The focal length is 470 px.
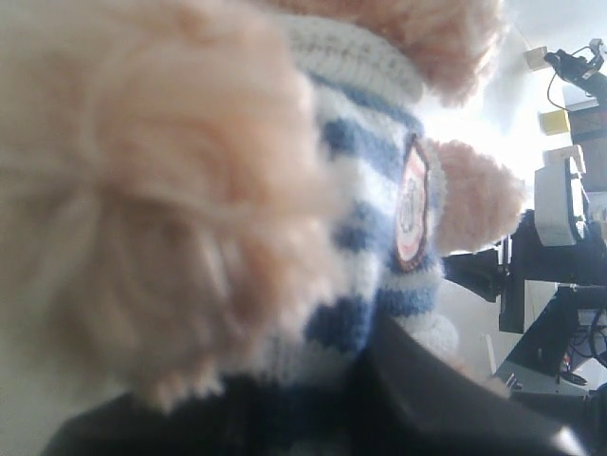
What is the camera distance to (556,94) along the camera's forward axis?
150.6 cm

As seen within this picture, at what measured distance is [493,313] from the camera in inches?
25.51

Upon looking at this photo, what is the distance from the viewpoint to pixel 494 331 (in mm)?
639

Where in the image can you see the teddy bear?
(359, 210)

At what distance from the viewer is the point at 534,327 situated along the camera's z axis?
0.823m

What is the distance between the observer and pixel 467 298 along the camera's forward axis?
577 millimetres
